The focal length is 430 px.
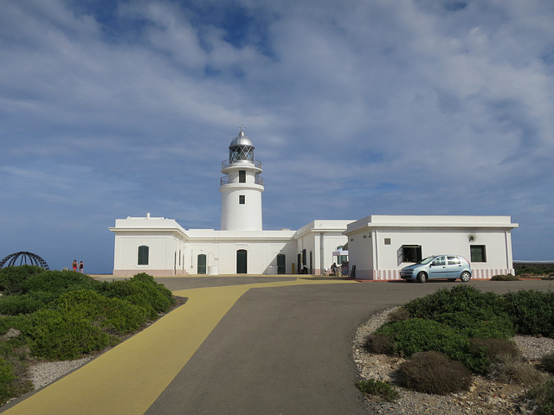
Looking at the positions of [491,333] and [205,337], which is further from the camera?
[205,337]

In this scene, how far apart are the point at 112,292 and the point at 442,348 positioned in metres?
8.30

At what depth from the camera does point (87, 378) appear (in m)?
6.19

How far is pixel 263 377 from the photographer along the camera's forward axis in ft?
19.7

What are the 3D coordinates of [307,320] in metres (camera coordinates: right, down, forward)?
(0.71, 2.59, 9.92)

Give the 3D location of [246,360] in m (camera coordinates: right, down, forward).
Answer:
(-0.48, 2.41, 6.78)

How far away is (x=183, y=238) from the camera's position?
117 ft

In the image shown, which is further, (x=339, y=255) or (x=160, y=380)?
(x=339, y=255)

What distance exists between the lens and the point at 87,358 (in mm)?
7461

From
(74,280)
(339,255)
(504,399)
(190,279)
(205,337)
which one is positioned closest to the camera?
(504,399)

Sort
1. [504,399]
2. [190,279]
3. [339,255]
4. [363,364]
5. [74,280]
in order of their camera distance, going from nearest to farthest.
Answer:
[504,399], [363,364], [74,280], [190,279], [339,255]

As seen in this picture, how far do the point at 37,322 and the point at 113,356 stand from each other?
1740 millimetres

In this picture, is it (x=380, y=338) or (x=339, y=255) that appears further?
(x=339, y=255)

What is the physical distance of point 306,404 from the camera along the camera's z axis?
5043 mm

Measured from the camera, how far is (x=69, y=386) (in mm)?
5824

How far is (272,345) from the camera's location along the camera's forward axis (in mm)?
7703

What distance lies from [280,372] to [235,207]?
32832 mm

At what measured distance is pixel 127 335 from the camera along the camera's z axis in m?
9.02

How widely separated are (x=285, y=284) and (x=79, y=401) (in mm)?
16306

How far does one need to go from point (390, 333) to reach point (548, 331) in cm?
296

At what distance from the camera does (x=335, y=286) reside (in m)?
19.1

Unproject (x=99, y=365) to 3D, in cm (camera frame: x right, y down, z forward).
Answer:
(-282, 251, 686)

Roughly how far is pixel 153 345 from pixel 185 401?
3163 mm
